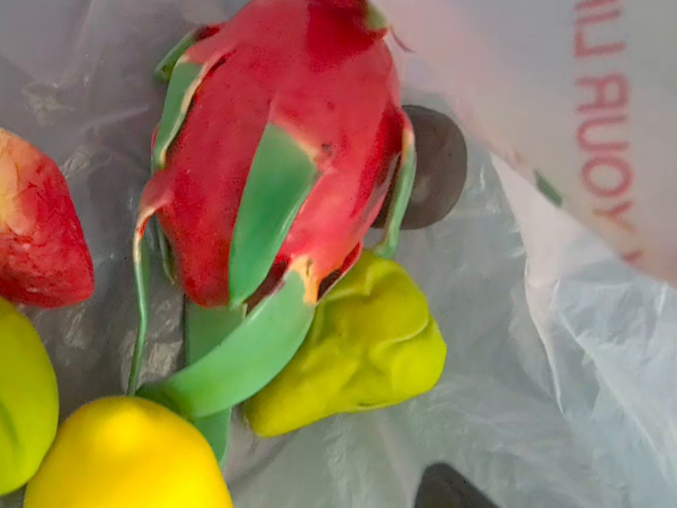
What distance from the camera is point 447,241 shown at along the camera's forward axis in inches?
12.46

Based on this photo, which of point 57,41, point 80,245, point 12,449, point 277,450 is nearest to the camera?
point 12,449

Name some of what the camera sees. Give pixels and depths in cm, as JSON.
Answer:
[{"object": "dragon fruit", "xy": [279, 145], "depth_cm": 17.5}, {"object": "dark round fruit", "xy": [431, 165], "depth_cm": 27.5}]

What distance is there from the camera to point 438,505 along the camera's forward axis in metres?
0.103

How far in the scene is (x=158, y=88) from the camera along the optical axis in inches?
9.17

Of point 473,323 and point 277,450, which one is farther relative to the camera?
point 473,323

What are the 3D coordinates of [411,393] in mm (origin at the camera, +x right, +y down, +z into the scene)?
(25, 51, 243)

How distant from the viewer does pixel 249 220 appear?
0.181 metres

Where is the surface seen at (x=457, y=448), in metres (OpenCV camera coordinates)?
(0.044, 0.075, 0.265)

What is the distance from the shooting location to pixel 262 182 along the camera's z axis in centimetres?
17.8

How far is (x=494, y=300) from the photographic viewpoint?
1.014 feet

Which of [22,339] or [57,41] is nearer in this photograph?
[22,339]

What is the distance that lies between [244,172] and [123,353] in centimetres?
9.4

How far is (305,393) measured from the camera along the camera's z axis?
0.783ft

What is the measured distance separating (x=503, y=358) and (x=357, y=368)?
3.48 inches

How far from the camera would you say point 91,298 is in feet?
0.689

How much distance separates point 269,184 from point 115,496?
0.337ft

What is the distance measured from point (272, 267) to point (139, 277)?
5.0 cm
